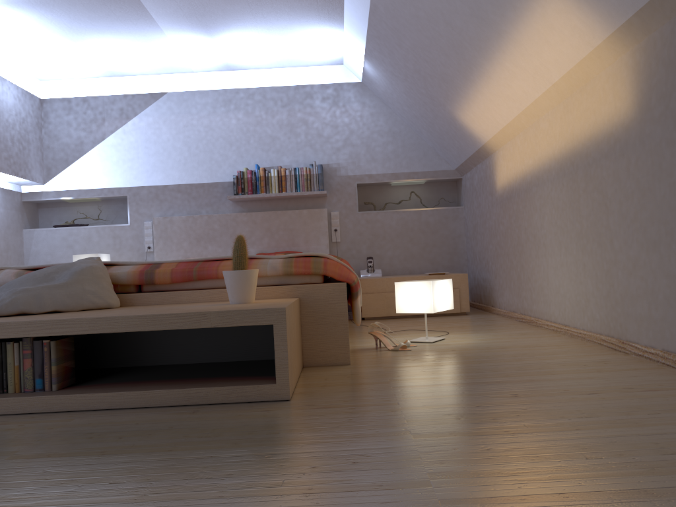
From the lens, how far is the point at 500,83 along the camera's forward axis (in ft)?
11.3

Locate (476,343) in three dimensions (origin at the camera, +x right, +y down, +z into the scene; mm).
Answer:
(715, 463, 3011)

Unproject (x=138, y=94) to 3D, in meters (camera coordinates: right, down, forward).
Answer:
(-1.92, -1.54, 5.65)

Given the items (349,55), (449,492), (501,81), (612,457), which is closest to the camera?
(449,492)

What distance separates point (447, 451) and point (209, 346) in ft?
4.57

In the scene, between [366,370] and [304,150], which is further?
[304,150]

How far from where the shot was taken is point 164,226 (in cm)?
551

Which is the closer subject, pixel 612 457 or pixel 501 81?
pixel 612 457

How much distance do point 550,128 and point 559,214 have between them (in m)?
0.49

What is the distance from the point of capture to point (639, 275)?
237 centimetres

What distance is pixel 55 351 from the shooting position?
2.01 meters

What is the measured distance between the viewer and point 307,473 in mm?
1227

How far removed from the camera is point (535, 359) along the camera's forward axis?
2447mm

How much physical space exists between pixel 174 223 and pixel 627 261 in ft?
13.5

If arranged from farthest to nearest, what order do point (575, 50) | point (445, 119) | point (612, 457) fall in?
point (445, 119) → point (575, 50) → point (612, 457)

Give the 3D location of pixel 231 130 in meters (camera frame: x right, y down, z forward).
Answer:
(-1.03, -1.18, 5.63)

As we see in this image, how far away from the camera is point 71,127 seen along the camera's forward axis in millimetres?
5645

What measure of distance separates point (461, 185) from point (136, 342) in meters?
3.95

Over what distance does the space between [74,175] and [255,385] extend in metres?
4.51

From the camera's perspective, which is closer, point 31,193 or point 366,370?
point 366,370

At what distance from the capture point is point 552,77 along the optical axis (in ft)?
9.70

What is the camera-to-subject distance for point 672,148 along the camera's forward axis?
209cm

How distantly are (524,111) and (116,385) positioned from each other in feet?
8.93
